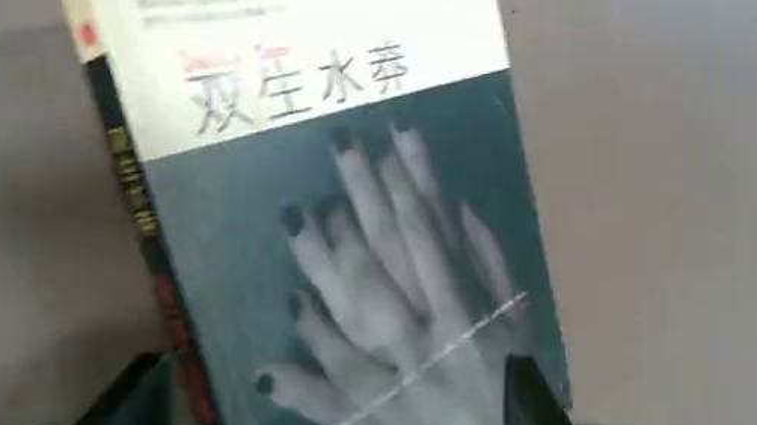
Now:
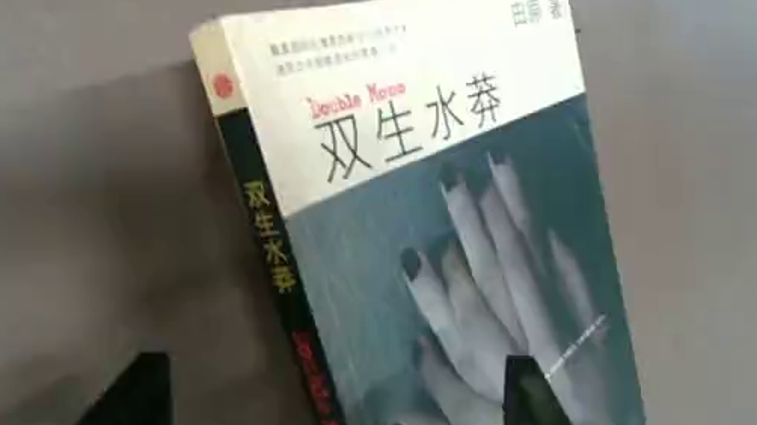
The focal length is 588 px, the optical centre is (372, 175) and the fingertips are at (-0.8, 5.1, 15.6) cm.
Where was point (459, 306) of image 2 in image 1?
[347, 266]
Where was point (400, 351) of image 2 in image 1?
[275, 304]
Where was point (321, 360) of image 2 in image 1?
[181, 304]
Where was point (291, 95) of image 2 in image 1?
[160, 48]
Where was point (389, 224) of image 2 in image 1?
[269, 180]
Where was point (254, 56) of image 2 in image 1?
[118, 7]
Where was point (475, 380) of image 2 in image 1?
[363, 339]
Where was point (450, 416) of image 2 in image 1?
[330, 373]
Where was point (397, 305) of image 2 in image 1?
[273, 258]
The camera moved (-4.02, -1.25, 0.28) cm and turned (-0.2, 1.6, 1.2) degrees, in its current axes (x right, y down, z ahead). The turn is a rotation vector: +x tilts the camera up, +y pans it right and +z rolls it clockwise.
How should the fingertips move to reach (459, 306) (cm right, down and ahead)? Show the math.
Same point in image 1: (347, 266)
Lens distortion: small
Without the rotation = (347, 266) rotated by (0.2, -1.6, -1.2) degrees = (332, 265)
Disparity in x = 332 - 459 = -127 px
Pixels from centre = 332 - 372 = -40 px
Depth = (focal length * move right - pixels from centre * move ahead) / disparity = (588 * (-4.02) - (-40) * 0.28) / (-127) = (-2363.76 - (-11.2)) / (-127) = -2352.56 / (-127) = 18.5 cm
Right of the camera = (x - centre x) * depth / focal length = (459 - 372) * 18.5 / 588 = 2.7 cm
Down from the camera = (y - centre y) * depth / focal length = (306 - 175) * 18.5 / 588 = 4.1 cm
From the fingertips = (right, down, depth) - fingertips = (2.7, 4.1, 18.5) - (-0.8, 5.1, 15.6) = (3.5, -1.0, 2.9) cm
Between the fingers? no
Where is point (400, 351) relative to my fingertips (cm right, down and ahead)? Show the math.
Same point in image 1: (275, 304)
Lens distortion: small
Without the rotation = (275, 304) rotated by (0.2, -1.6, -1.2) degrees = (261, 305)
Disparity in x = 261 - 400 = -139 px
Pixels from centre = 261 - 372 = -111 px
Depth = (focal length * move right - pixels from centre * move ahead) / disparity = (588 * (-4.02) - (-111) * 0.28) / (-139) = (-2363.76 - (-31.08)) / (-139) = -2332.68 / (-139) = 16.8 cm
Right of the camera = (x - centre x) * depth / focal length = (400 - 372) * 16.8 / 588 = 0.8 cm
Down from the camera = (y - centre y) * depth / focal length = (351 - 175) * 16.8 / 588 = 5.0 cm
From the fingertips = (right, down, depth) - fingertips = (0.8, 5.0, 16.8) - (-0.8, 5.1, 15.6) = (1.6, -0.1, 1.2) cm
Between the fingers? maybe
